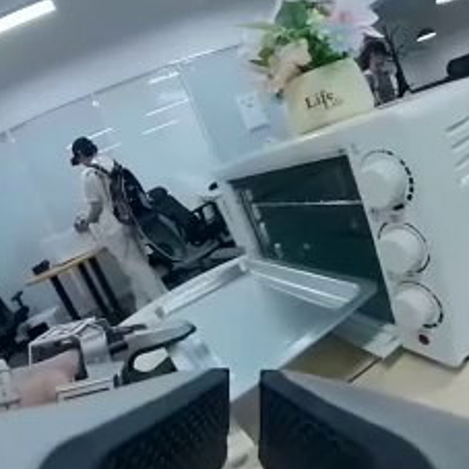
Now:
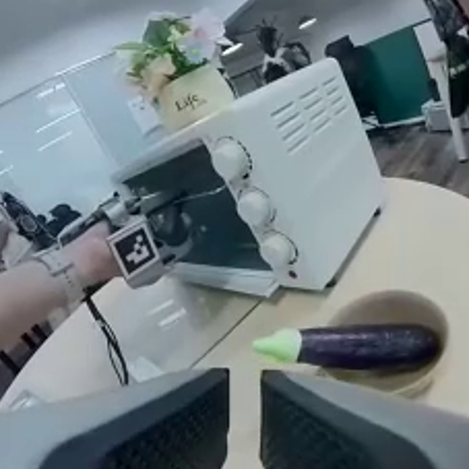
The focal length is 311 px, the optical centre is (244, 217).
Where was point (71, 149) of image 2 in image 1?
[175, 137]
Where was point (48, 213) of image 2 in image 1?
[148, 193]
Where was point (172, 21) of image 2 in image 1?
[311, 4]
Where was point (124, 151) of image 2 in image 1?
[228, 148]
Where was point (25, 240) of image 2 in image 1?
[117, 220]
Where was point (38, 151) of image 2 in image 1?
[144, 134]
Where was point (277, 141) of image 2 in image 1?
[449, 167]
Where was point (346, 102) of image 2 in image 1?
out of view
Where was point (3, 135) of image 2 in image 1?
[113, 114]
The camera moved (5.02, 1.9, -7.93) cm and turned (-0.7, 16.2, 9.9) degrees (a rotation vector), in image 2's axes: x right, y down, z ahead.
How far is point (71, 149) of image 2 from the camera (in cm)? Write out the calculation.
In image 1: (175, 137)
Lens distortion: too large to triangulate
Estimated depth: about 349.3 cm
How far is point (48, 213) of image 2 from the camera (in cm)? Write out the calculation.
In image 1: (148, 193)
Lens distortion: too large to triangulate
Estimated depth: about 322.8 cm
